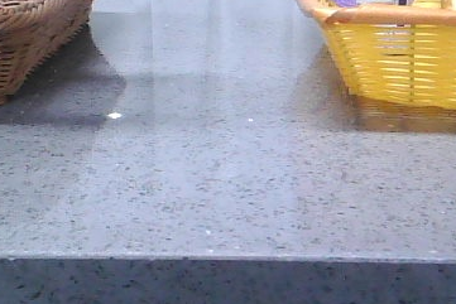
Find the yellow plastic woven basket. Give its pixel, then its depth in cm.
(433, 56), 34.7 cm
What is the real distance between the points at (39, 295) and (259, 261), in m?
0.093
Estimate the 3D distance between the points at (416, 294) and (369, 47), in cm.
15.1
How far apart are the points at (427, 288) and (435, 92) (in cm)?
15.1
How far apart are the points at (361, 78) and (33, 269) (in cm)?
21.5
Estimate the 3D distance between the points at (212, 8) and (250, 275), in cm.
65.8
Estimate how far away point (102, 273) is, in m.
0.254
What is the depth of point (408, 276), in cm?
25.2
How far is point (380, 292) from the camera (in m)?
0.255
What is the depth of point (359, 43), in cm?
34.6
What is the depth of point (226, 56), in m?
0.877
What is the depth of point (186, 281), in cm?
25.5
